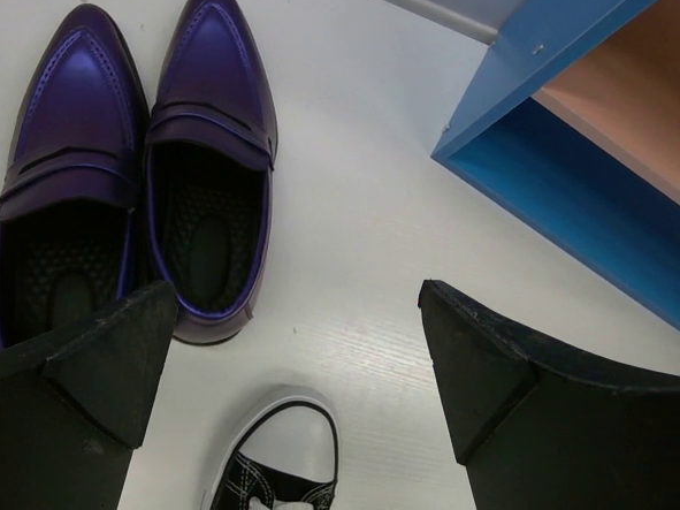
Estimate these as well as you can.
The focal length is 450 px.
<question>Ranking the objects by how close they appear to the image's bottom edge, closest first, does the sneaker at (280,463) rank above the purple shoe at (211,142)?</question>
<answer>yes</answer>
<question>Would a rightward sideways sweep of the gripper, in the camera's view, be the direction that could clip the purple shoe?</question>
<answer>no</answer>
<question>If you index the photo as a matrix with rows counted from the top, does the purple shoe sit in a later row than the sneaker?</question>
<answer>no</answer>
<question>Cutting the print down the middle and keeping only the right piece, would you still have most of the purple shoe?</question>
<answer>no</answer>
